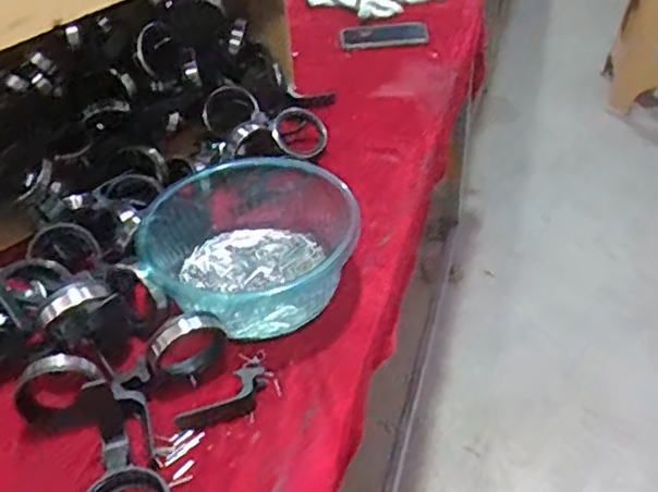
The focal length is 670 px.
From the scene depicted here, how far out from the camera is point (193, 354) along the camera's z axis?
63.5 centimetres

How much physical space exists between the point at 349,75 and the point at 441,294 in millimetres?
871

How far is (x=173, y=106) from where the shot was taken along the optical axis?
3.014 ft

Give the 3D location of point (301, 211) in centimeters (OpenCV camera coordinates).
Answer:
(-3.3, -4.1, 79.6)

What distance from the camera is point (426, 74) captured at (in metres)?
1.14

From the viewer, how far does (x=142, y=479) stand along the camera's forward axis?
1.795 feet

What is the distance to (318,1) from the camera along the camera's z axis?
4.975 feet

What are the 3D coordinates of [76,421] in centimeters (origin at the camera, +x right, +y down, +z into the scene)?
(-22.0, 15.3, 58.7)

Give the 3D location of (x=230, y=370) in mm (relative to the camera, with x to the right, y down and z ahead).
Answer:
(-93, 118, 638)

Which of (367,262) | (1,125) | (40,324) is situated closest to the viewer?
(40,324)

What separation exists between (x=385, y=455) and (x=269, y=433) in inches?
29.34

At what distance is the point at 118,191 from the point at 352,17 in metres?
0.82

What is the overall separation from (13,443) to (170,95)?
0.50 metres

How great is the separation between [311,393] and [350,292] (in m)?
0.14

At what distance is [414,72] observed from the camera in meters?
1.18

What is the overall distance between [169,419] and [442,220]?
1359 mm

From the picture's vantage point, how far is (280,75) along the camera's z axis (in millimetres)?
1059

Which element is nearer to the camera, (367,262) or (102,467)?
(102,467)

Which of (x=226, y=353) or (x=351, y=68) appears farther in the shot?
(x=351, y=68)

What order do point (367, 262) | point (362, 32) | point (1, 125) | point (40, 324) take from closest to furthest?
point (40, 324) → point (367, 262) → point (1, 125) → point (362, 32)

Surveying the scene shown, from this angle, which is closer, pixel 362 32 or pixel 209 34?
pixel 209 34

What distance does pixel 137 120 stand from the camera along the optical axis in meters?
0.92

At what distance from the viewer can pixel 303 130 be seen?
1.01 metres
